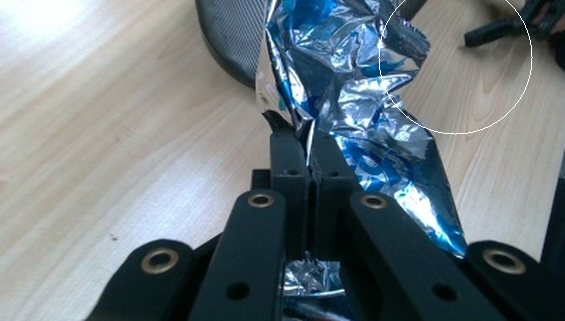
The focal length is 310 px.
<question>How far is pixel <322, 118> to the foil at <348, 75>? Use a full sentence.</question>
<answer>A string stretched from pixel <322, 118> to the foil at <348, 75> would measure 0.9 inches.</answer>
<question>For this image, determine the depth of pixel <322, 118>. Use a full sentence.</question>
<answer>Pixel <322, 118> is at a depth of 5.0 inches.</answer>
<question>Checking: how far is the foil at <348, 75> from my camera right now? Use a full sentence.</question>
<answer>The depth at the foil at <348, 75> is 5.1 inches.</answer>
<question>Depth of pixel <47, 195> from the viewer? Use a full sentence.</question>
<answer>Pixel <47, 195> sits 8.8 inches from the camera.</answer>
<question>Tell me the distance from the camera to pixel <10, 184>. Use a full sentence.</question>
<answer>The range from the camera to pixel <10, 184> is 8.8 inches.</answer>
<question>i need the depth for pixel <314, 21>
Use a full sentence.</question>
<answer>The distance from the camera to pixel <314, 21> is 5.2 inches.</answer>
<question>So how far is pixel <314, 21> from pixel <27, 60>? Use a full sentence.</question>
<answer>The estimated distance from pixel <27, 60> to pixel <314, 21> is 10.5 inches.</answer>
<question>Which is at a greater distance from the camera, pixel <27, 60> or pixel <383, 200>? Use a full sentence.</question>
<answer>Checking pixel <27, 60> against pixel <383, 200>, the farther from the camera turns out to be pixel <27, 60>.</answer>
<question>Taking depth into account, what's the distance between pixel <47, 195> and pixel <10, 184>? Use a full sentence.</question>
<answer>The distance of pixel <47, 195> from pixel <10, 184> is about 1.1 inches.</answer>
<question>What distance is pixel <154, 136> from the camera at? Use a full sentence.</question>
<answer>The depth at pixel <154, 136> is 10.1 inches.</answer>
